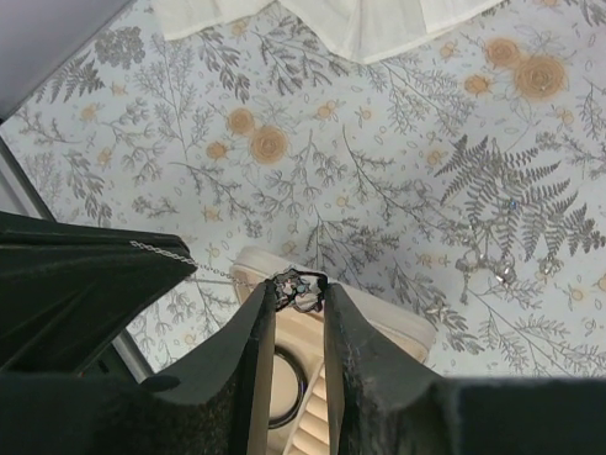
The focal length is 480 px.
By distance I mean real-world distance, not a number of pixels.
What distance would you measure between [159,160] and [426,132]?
277 mm

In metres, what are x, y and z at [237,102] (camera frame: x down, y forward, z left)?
(-0.130, 0.505, 0.069)

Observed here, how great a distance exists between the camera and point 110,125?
53.4 centimetres

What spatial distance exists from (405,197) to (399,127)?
69 millimetres

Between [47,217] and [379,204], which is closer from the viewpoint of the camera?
[379,204]

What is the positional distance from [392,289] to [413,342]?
0.121 m

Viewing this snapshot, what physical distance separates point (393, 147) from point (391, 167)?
2.0 centimetres

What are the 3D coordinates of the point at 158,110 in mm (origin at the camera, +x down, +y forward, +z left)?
(-127, 523, 157)

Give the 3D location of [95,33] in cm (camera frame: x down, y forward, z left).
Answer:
(-23.1, 57.2, 24.8)

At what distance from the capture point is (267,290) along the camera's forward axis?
5.25 inches

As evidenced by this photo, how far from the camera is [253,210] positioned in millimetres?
483

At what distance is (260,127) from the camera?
0.495 meters

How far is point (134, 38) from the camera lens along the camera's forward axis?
544 millimetres

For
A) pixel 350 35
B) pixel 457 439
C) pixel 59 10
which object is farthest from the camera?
pixel 59 10

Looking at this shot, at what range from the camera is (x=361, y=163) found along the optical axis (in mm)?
467

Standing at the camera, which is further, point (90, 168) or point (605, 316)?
point (90, 168)

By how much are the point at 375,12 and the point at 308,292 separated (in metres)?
0.406

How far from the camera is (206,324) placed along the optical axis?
475 mm

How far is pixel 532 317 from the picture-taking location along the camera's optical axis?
415 mm

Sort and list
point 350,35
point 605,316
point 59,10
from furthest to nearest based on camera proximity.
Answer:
point 59,10, point 350,35, point 605,316

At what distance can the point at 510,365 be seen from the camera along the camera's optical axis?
0.412m

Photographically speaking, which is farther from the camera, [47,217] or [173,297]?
[47,217]

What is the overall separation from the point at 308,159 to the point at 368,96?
0.086 m
